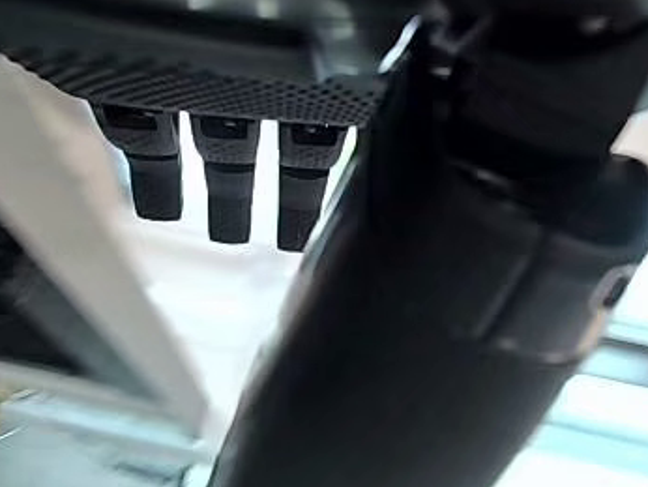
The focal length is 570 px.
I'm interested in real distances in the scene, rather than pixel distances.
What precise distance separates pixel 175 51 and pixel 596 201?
0.143 feet

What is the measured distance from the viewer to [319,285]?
65 mm

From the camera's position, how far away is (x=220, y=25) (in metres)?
0.053

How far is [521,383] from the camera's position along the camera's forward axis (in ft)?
0.199

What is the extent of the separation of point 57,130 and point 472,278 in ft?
0.445

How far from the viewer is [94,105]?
0.329 feet

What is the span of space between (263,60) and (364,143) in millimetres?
18

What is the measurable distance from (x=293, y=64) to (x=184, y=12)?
0.038 ft

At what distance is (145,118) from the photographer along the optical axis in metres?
0.116

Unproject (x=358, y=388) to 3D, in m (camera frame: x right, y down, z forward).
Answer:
(0.004, 0.016, 0.064)

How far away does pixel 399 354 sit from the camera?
0.061 m

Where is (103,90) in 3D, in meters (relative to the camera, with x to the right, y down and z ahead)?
(-0.032, -0.022, 0.083)

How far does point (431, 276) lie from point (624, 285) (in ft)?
0.063

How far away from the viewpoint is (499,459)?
0.220 feet

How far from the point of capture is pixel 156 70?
0.212 feet

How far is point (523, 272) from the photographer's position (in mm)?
54

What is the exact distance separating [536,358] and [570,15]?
0.033 metres

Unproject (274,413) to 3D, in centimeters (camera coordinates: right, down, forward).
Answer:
(-0.6, 2.1, 7.1)
